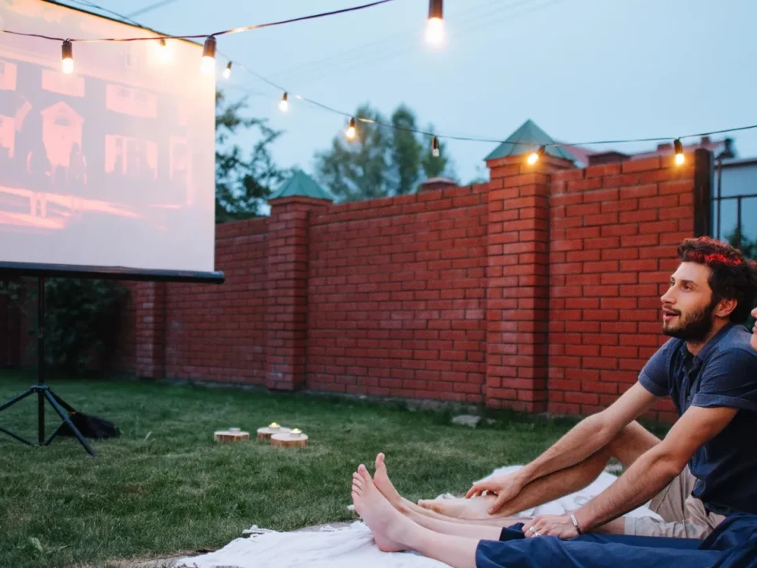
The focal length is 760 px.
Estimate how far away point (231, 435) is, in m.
5.320
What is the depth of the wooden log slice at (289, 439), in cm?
506.2
